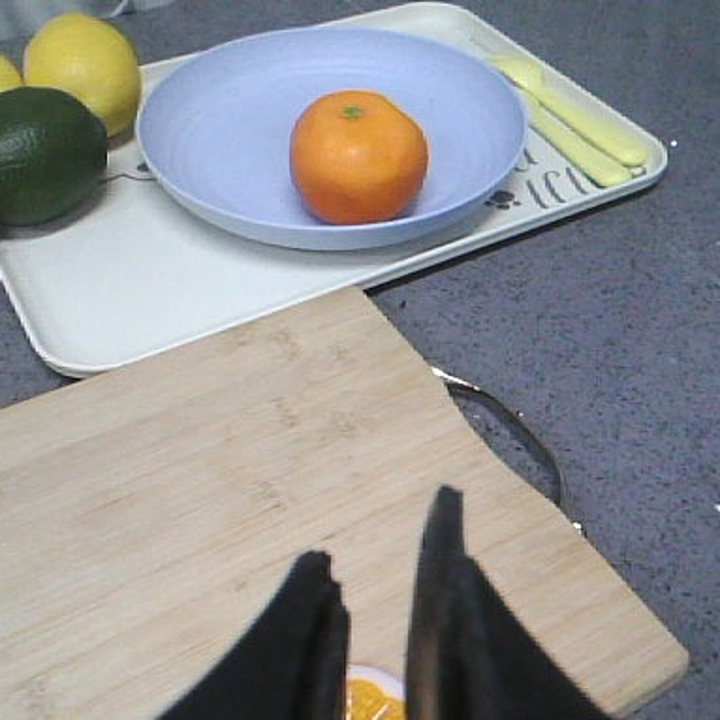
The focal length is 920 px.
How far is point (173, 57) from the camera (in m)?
0.66
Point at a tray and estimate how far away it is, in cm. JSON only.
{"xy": [544, 185], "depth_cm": 54.2}
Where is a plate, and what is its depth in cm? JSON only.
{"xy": [222, 132], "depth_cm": 58.3}
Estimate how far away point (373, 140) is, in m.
0.47
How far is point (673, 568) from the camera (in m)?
0.36
